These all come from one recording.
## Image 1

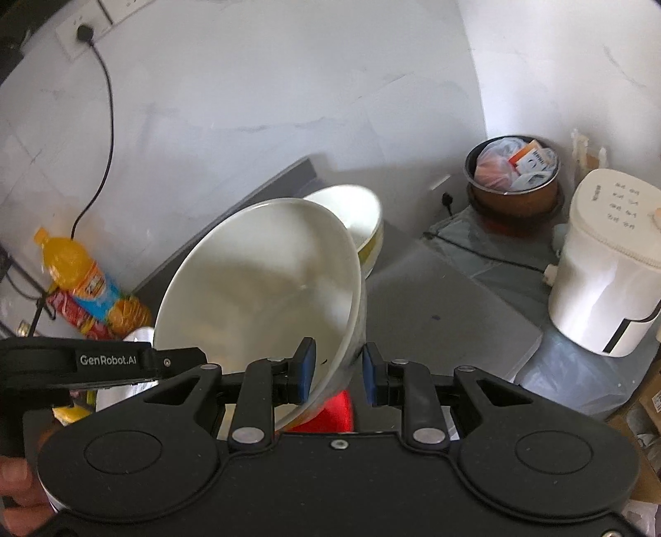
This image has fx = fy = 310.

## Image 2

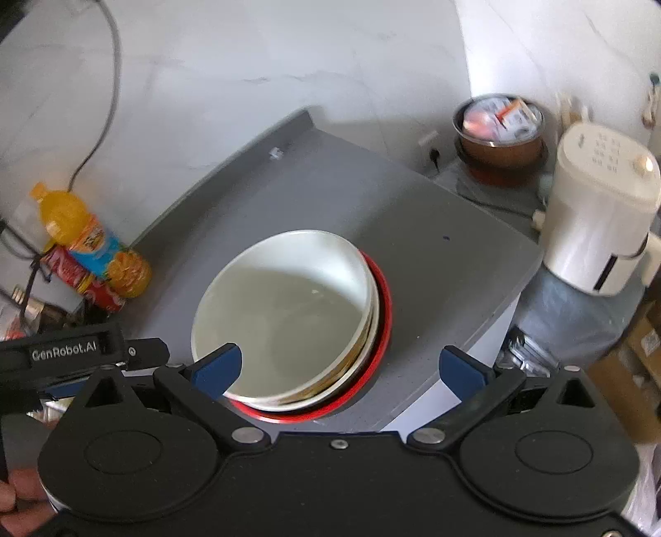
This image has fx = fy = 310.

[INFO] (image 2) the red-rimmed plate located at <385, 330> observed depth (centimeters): 21.4
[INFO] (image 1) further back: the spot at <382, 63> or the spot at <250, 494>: spot at <382, 63>
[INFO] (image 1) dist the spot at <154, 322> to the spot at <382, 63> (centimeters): 69.7
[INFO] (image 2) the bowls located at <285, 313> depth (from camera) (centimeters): 28.4
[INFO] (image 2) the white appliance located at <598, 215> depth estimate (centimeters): 32.1
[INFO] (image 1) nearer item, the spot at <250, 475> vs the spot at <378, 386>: spot at <250, 475>
